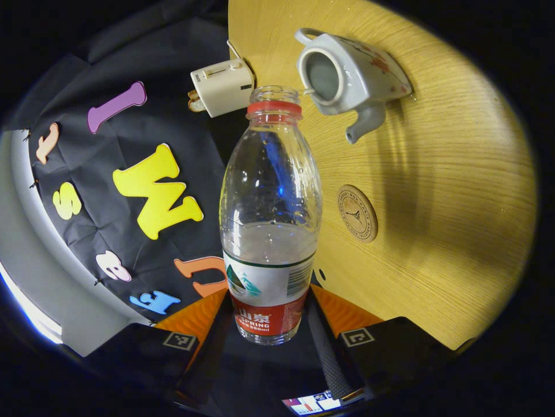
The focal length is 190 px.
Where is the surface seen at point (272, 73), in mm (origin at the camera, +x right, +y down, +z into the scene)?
(-8, -352, 317)

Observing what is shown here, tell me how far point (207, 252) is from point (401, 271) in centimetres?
67.3

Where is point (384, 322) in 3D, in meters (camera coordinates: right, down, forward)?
(0.058, 0.068, 0.067)

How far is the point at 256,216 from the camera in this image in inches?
3.40

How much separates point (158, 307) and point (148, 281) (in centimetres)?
25.6

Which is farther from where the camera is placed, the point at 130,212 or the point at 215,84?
the point at 130,212

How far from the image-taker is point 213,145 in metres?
0.569

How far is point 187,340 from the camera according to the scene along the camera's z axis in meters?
0.058

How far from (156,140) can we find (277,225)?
678mm

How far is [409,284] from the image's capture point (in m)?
0.203

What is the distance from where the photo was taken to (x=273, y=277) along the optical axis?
0.090m

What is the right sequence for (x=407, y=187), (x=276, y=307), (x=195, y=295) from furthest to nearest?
(x=195, y=295) → (x=407, y=187) → (x=276, y=307)

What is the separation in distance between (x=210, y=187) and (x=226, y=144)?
180 millimetres

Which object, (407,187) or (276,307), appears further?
(407,187)

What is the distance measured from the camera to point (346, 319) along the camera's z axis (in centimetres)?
8.4

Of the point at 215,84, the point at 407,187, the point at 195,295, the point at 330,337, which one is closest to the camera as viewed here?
the point at 330,337

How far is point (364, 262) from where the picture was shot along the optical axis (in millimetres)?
336

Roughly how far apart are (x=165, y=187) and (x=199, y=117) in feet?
1.018

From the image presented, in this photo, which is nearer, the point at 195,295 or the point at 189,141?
the point at 189,141

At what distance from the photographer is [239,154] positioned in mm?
89

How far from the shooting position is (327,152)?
30.7cm

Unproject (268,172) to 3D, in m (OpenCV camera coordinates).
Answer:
(-0.004, -0.019, 0.084)

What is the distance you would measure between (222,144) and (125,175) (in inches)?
16.64
